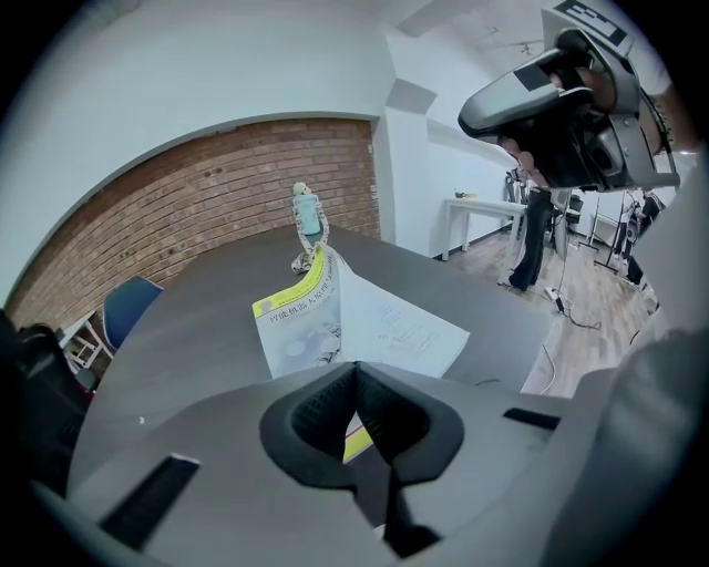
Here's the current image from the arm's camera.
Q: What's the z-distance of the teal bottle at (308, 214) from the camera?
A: 80.6 centimeters
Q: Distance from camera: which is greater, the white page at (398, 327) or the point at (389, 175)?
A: the point at (389, 175)
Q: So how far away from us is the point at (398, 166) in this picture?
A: 134.2 centimeters
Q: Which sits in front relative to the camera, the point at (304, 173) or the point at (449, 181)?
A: the point at (304, 173)
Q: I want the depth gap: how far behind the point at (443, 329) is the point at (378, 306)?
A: 5.9 centimeters
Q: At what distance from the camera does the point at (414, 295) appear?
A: 30.9 centimeters
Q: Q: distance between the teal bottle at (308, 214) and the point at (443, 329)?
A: 79.5 centimeters
